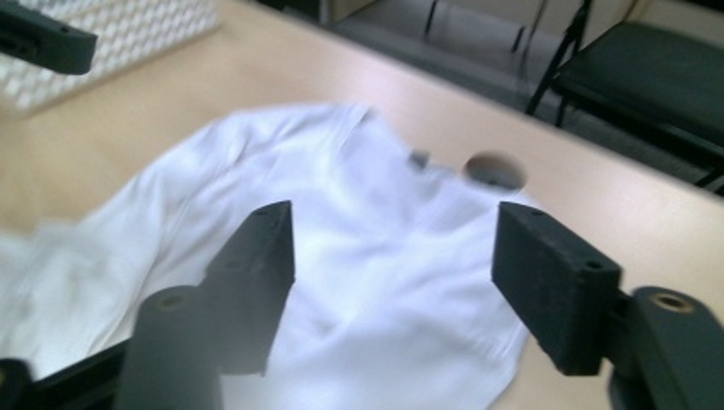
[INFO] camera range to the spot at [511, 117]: 349 mm
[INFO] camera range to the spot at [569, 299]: 70 mm
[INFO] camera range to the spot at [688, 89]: 750 mm
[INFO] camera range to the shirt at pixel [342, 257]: 256 mm
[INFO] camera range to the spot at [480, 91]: 1416 mm
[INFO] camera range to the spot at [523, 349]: 217 mm
